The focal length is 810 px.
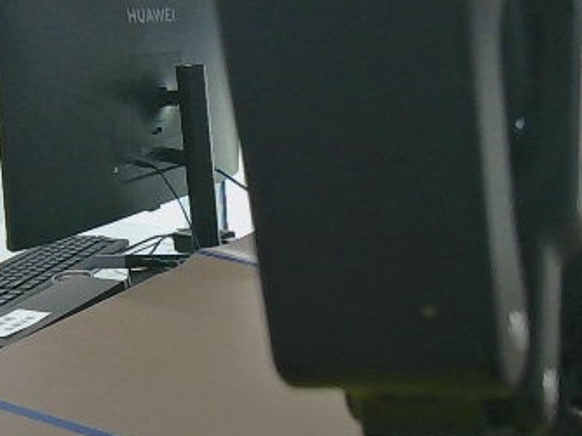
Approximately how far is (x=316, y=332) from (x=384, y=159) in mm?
25

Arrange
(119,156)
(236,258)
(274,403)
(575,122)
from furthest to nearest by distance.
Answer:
(119,156) → (236,258) → (274,403) → (575,122)

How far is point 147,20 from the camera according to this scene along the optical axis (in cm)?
110.6

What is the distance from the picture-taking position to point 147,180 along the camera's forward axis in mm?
1151

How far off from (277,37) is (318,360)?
42 mm

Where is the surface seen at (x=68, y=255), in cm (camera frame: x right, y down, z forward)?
(-36.1, 6.2, 132.8)

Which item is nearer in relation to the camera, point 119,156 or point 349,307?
point 349,307

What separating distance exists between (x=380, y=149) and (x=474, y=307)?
2.3 centimetres

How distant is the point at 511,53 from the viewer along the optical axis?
0.11 m

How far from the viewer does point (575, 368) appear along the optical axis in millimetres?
165

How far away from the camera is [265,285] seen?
11.1 centimetres

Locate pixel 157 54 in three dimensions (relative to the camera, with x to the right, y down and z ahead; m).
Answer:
(-0.182, -0.222, 1.137)

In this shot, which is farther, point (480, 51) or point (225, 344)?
point (225, 344)

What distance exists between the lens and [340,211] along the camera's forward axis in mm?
103

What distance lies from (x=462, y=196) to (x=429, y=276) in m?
0.01

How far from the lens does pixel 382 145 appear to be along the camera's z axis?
0.326 ft

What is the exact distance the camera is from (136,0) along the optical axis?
108.3 centimetres

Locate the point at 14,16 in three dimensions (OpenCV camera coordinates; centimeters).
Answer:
(-30.1, -21.9, 91.3)

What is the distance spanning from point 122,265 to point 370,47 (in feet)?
3.67

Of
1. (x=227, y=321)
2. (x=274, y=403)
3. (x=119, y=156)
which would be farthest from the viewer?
(x=119, y=156)

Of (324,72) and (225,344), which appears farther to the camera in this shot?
(225,344)

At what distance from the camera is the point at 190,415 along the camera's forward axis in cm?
63.8

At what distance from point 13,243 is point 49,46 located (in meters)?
0.23
